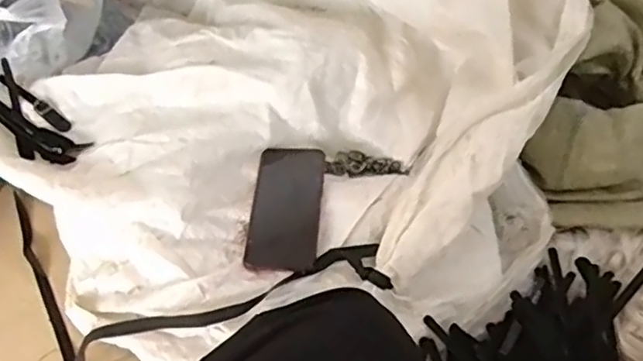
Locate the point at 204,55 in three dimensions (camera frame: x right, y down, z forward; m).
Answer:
(-0.147, -0.157, 0.764)

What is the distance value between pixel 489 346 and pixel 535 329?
0.05 metres

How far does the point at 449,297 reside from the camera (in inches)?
25.85

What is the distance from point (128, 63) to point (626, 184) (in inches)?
24.76

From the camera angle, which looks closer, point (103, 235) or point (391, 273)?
point (391, 273)

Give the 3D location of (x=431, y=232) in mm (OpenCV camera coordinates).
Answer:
(113, 54, 628)

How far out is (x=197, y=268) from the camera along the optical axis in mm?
639

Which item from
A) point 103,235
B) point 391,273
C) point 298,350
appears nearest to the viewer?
point 298,350

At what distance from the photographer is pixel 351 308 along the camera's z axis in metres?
0.40

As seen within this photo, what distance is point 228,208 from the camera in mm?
698

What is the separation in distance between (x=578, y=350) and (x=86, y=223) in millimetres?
556

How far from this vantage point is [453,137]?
2.108ft

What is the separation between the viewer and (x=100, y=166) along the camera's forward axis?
0.73 m

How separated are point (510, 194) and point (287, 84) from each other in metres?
0.29

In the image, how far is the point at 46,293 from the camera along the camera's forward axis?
0.83 meters

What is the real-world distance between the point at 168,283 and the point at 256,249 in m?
0.10

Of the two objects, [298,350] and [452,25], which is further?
[452,25]

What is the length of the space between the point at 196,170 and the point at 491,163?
0.33 metres

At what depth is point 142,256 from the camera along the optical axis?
0.68 metres

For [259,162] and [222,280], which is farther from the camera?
[259,162]

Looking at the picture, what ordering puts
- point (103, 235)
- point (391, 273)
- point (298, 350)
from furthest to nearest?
point (103, 235), point (391, 273), point (298, 350)

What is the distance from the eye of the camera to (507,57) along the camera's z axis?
65.7cm

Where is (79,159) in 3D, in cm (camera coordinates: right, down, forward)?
(-29.7, -2.6, 75.0)
